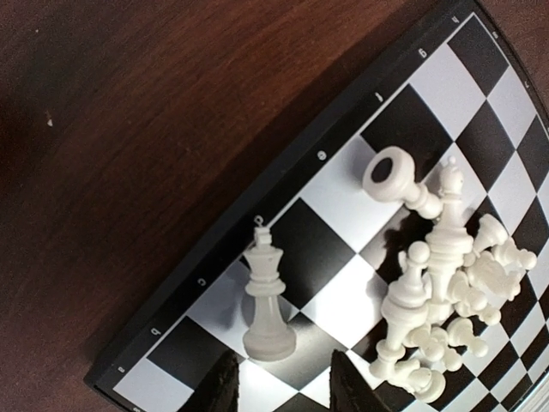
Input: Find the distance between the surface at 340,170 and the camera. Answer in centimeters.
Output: 10.2 cm
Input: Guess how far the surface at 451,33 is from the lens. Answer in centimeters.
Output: 9.7 cm
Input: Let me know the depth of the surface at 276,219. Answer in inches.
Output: 4.0 in
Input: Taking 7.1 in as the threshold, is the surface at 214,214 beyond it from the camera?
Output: No
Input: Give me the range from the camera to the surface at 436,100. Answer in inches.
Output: 4.0 in
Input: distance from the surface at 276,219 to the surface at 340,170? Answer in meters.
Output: 0.029 m
